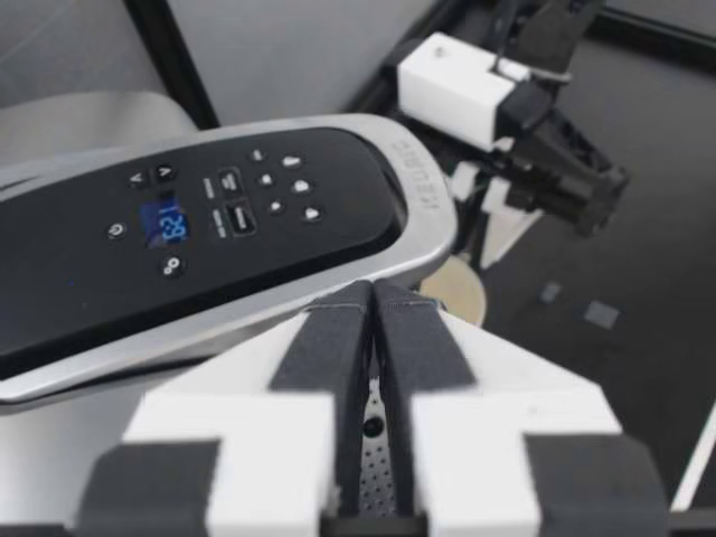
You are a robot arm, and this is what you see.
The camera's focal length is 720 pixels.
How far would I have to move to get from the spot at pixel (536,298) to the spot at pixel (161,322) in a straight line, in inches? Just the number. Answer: 14.9
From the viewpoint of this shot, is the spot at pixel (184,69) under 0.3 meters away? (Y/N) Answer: N
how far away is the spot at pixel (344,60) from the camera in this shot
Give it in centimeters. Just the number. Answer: 67.2
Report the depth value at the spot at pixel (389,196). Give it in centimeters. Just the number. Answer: 30.9
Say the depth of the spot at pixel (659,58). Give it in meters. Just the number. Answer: 0.702
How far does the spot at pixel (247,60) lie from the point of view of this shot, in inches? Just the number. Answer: 22.1
